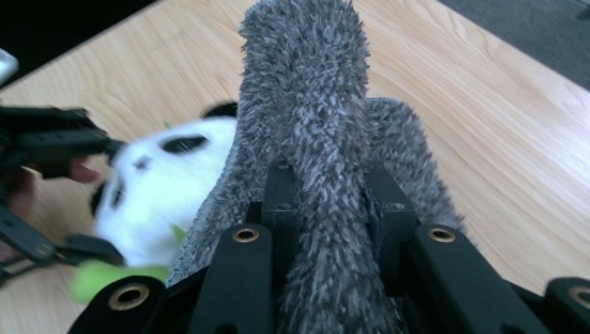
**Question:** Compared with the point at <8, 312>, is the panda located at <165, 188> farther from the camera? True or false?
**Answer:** false

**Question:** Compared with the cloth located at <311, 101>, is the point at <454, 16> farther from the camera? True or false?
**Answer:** true

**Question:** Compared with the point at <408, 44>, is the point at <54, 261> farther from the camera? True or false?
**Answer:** false

